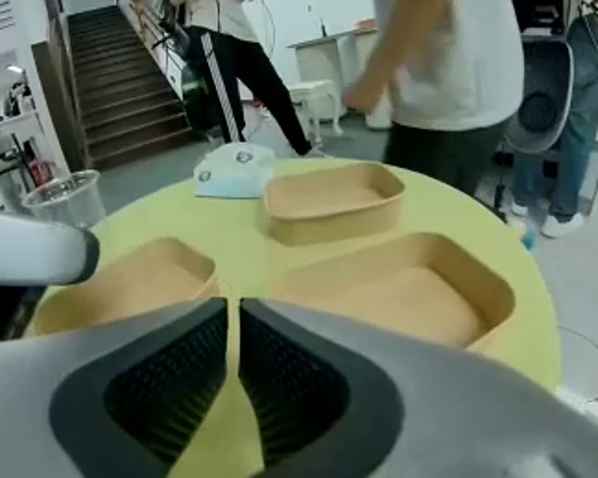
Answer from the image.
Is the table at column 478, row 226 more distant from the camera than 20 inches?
no
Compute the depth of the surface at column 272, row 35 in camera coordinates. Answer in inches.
103.7 inches
